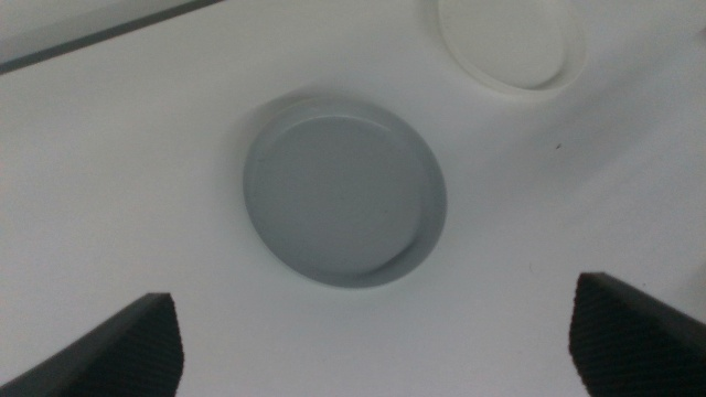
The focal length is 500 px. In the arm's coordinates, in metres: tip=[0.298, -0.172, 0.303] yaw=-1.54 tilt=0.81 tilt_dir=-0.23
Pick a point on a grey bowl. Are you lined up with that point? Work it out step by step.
Grey bowl: pixel (344, 190)
Spot straight below the gripper: (268, 382)
Error right in the image ≈ 0.063 m
Error up in the image ≈ 0.161 m
Image right, in the arm's axes = (cos(yaw), sin(yaw)) = (cos(-1.54), sin(-1.54)) = (0.031, -1.000)
Image up, in the arm's axes = (-sin(yaw), cos(yaw)) = (1.000, 0.031)
Move = error right × image right + error up × image up = 0.063 × (0.031, -1.000) + 0.161 × (1.000, 0.031) = (0.163, -0.058) m
New position = tip + move = (0.298, -0.172) + (0.163, -0.058) = (0.461, -0.230) m
Distance to move = √(0.163² + (-0.058)²) = 0.173 m
Lined up (within 0.02 m)? 0.173 ≥ 0.02, so no
